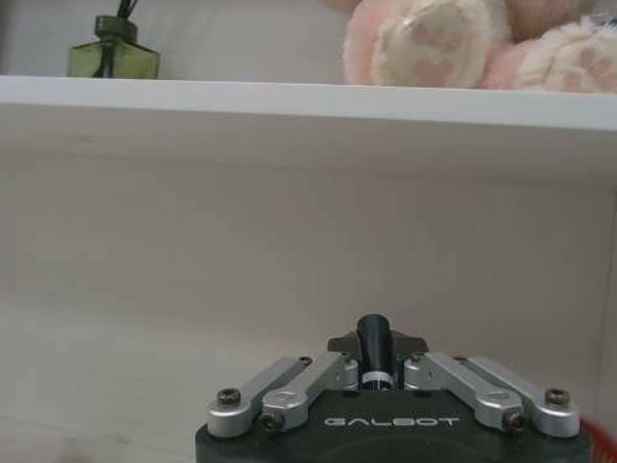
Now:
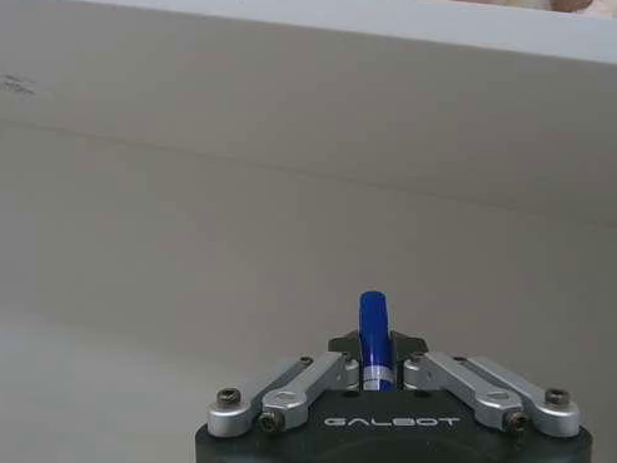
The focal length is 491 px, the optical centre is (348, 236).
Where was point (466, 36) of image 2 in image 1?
[432, 114]
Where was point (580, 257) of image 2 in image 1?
[558, 218]
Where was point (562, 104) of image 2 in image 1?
[510, 140]
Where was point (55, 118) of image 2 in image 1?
[111, 153]
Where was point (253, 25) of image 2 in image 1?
[280, 116]
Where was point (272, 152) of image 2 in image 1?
[295, 163]
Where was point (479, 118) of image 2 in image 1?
[454, 146]
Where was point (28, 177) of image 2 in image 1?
[93, 200]
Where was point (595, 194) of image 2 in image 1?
[559, 175]
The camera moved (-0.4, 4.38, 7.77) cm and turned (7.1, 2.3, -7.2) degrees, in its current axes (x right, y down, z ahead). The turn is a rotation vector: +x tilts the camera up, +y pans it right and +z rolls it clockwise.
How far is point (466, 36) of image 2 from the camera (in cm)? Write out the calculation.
Same point in image 1: (432, 114)
Lens distortion: small
Without the rotation = (432, 114) rotated by (-7.1, -2.3, 7.2) degrees = (421, 187)
Shift in y = 187 - 36 = 151 px
Pixels from centre = 187 - 236 = -49 px
Depth = (focal length · move down - pixels from centre · move ahead) / shift = (491 · 4.38 - (-49) · 7.77) / 151 = (2150.58 - (-380.73)) / 151 = 2531.31 / 151 = 16.8 cm
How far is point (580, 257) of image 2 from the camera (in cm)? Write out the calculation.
Same point in image 1: (558, 218)
Lens distortion: small
Without the rotation = (558, 218) rotated by (-7.1, -2.3, 7.2) degrees = (533, 304)
Shift in x = 533 - 580 = -47 px
Pixels from centre = 533 - 348 = 185 px
Depth = (focal length · move right - pixels from centre · move ahead) / shift = (491 · (-0.4) - 185 · 7.77) / (-47) = (-196.4 - 1437.45) / (-47) = -1633.85 / (-47) = 34.8 cm
